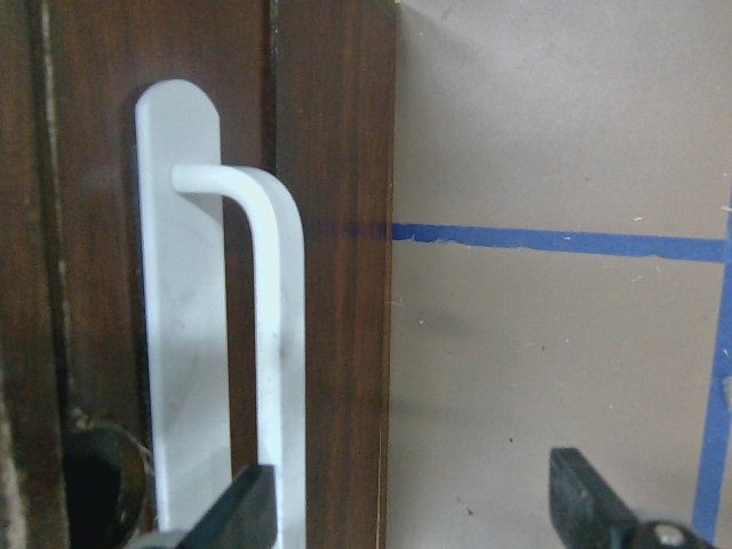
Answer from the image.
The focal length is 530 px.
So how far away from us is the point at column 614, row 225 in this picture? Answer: 244 mm
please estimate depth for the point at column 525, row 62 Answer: 252 mm
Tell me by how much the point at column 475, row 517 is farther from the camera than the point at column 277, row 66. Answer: 113 mm
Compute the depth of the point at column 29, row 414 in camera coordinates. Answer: 110 mm
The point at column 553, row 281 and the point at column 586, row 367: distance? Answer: 45 mm
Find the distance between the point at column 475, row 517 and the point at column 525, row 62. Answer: 240 mm
